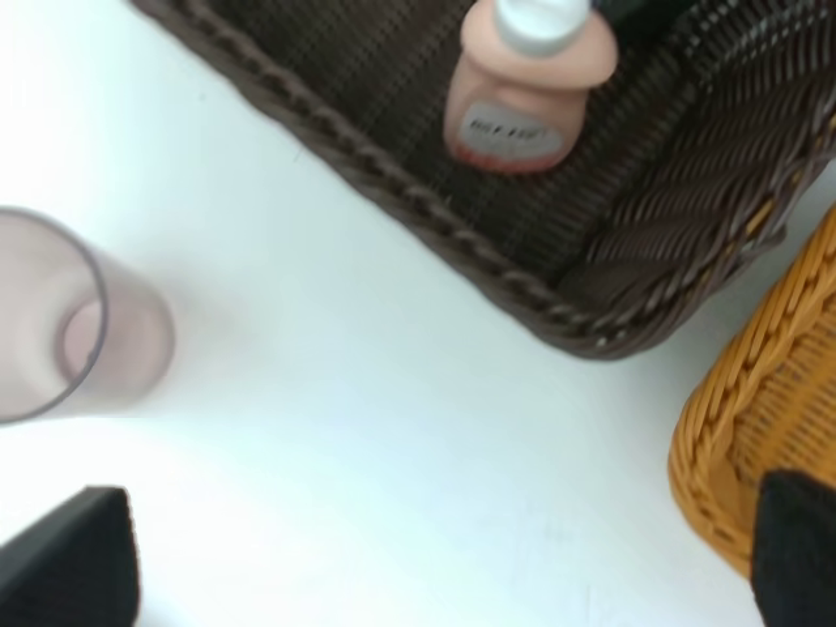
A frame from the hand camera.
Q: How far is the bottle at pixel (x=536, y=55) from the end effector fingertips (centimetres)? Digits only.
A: 17.6
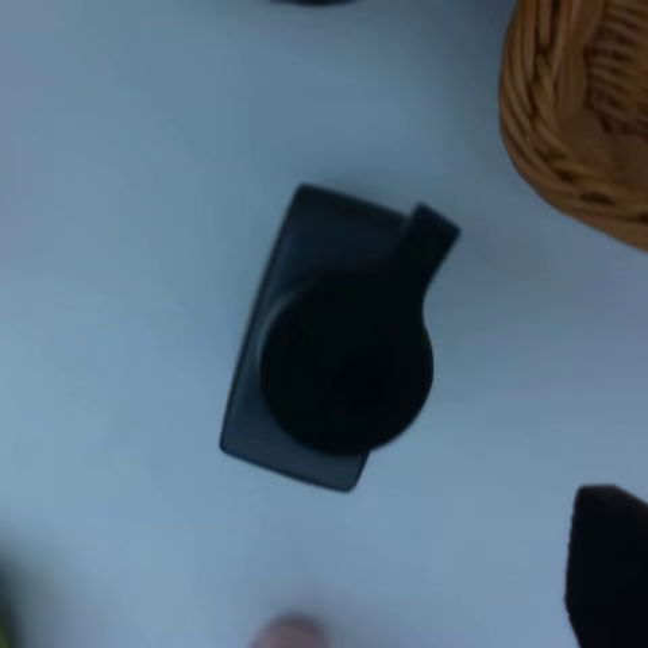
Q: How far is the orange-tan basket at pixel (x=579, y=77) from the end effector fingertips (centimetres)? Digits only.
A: 18.2
